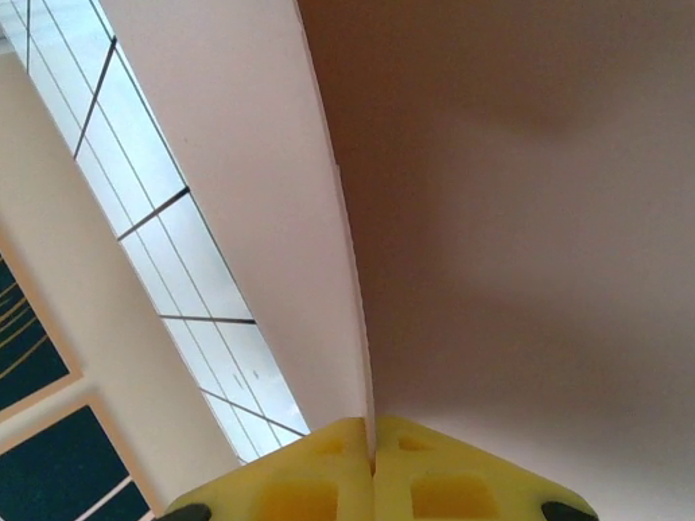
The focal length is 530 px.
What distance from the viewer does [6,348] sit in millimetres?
617

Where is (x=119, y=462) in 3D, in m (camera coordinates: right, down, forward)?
(-0.282, 0.249, 0.663)

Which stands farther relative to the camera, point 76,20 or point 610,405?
point 76,20

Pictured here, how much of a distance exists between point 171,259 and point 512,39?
1.311ft

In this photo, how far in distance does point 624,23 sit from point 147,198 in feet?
1.308

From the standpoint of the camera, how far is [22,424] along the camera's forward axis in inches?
24.41

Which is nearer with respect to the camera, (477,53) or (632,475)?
(477,53)

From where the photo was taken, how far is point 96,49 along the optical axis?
14.33 inches

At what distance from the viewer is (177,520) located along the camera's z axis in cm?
6.1

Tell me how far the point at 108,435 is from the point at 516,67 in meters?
0.684

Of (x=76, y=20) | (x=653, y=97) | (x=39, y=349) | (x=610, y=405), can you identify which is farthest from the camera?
(x=39, y=349)

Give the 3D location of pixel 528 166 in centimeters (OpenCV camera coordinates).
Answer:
(4.4, -2.3, 12.9)

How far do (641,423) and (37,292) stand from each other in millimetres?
664

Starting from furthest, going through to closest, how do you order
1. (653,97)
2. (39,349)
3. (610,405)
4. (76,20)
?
(39,349), (76,20), (610,405), (653,97)

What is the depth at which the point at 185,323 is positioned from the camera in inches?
21.27

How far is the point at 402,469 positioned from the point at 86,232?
0.674 metres

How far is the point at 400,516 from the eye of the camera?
0.061 metres

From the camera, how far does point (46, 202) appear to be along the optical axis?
0.640 m

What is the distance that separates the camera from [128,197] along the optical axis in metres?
0.483

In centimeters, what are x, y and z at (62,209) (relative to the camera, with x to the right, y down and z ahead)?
(-34.5, -6.2, 64.7)

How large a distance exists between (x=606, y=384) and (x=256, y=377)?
1.077 ft

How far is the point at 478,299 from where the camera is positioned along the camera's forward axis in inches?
6.03

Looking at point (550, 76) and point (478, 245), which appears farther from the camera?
point (478, 245)
